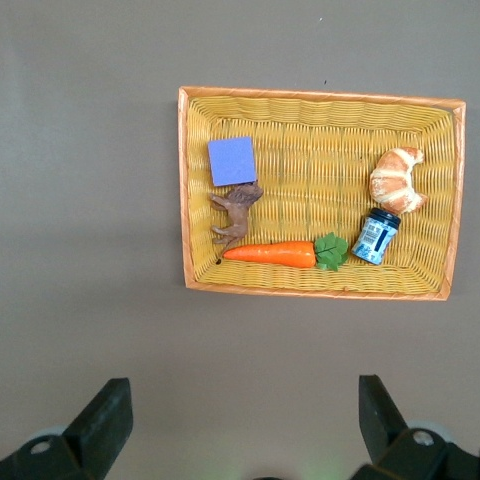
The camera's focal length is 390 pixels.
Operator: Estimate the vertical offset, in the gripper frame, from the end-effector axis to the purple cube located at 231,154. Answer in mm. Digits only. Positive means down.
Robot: -135
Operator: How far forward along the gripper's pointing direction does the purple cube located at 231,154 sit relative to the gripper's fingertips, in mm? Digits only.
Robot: 384
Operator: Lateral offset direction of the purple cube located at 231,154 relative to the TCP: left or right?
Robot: left
